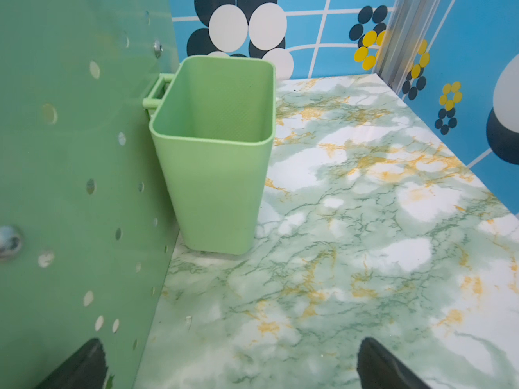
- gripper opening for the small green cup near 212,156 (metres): 0.06
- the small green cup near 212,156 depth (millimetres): 130
